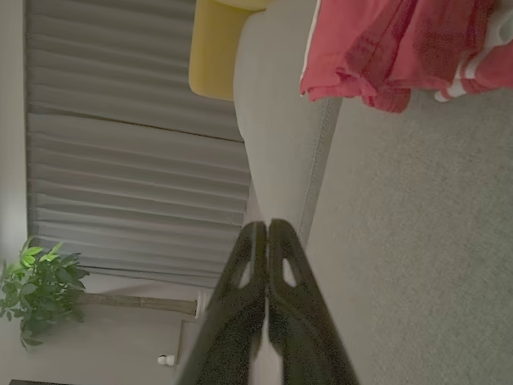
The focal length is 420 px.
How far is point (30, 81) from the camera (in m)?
3.580
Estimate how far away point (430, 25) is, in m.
0.162
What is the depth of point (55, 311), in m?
3.350
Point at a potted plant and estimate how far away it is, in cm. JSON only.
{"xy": [42, 287], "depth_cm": 331.9}
